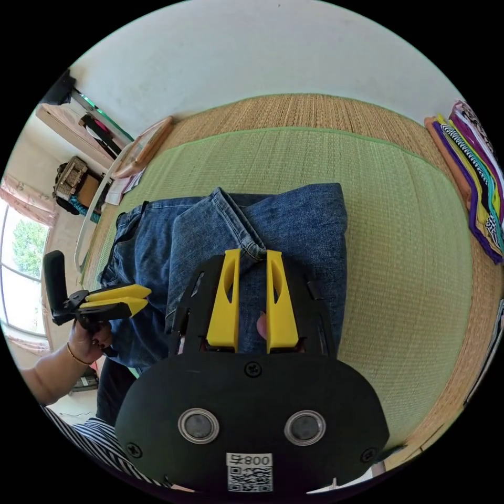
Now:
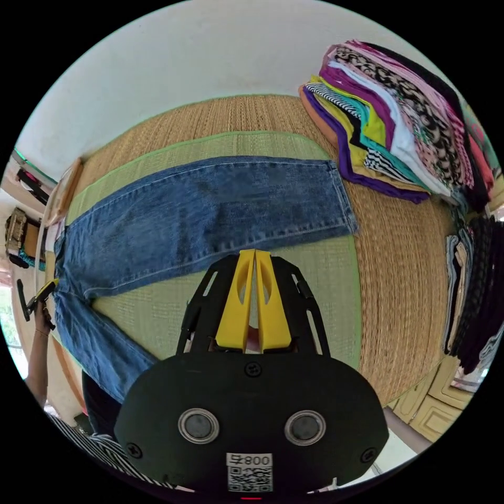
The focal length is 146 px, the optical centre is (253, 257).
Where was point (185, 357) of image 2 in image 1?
on the gripper
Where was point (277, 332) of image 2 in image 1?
moved
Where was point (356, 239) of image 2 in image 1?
out of view
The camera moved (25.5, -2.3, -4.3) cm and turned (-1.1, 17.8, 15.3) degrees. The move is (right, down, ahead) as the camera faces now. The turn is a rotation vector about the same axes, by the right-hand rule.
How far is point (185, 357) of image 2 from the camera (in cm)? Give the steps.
Same point in image 1: it moves with the camera, so can't triangulate
Depth by eye ≈ 4.7 cm
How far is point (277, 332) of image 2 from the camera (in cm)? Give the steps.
Same point in image 1: it moved, so can't triangulate
Depth by eye ≈ 6.4 cm
